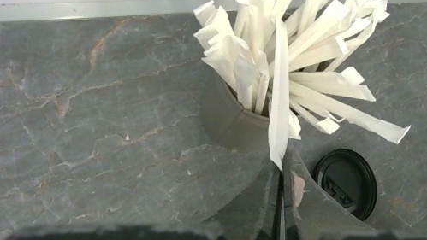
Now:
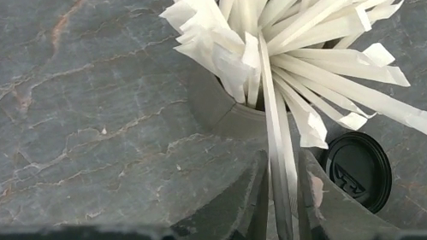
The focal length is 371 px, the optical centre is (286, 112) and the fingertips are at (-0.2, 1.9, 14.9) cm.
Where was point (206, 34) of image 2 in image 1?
[227, 49]
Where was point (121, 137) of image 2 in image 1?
[141, 143]
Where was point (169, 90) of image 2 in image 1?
[185, 105]
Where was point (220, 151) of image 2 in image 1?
[225, 161]
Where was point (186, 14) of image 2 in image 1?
[212, 35]
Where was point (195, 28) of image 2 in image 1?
[219, 43]
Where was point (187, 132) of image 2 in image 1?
[198, 142]
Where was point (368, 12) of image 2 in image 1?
[346, 41]
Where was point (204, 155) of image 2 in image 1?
[212, 163]
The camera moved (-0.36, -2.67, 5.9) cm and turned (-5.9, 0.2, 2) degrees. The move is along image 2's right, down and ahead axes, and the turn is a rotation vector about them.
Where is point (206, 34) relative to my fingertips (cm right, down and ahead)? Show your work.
In image 1: (227, 49)
Lens distortion: small
Corrected for the turn = (227, 49) rotated by (5.9, -0.2, -2) degrees = (221, 11)
Shift in y = 11 - 34 = -23 px
Pixels from centre = 11 - 112 = -101 px
Depth = (focal length * move down - pixels from centre * move ahead) / shift = (371 * (-2.67) - (-101) * 5.9) / (-23) = (-990.57 - (-595.9)) / (-23) = -394.67 / (-23) = 17.2 cm
Right of the camera = (x - centre x) * depth / focal length = (206 - 286) * 17.2 / 371 = -3.7 cm
Down from the camera = (y - centre y) * depth / focal length = (34 - 112) * 17.2 / 371 = -3.6 cm
From the fingertips = (right, down, depth) - fingertips = (-3.7, -3.6, 17.2) - (-0.2, 1.9, 14.9) = (-3.5, -5.5, 2.3) cm
Between the fingers? no
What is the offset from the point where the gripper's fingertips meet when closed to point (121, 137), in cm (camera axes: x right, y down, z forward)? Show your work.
In image 1: (141, 143)
Lens distortion: small
Corrected for the turn = (141, 143) rotated by (5.9, -0.2, -2) degrees = (141, 110)
Shift in y = 110 - 137 = -27 px
Pixels from centre = 110 - 112 = -2 px
Depth = (focal length * move down - pixels from centre * move ahead) / shift = (371 * (-2.67) - (-2) * 5.9) / (-27) = (-990.57 - (-11.8)) / (-27) = -978.77 / (-27) = 36.3 cm
Right of the camera ~ -16.3 cm
Down from the camera ~ 2.5 cm
From the fingertips = (right, down, depth) - fingertips = (-16.3, 2.5, 36.3) - (-0.2, 1.9, 14.9) = (-16.1, 0.6, 21.4) cm
Between the fingers? no
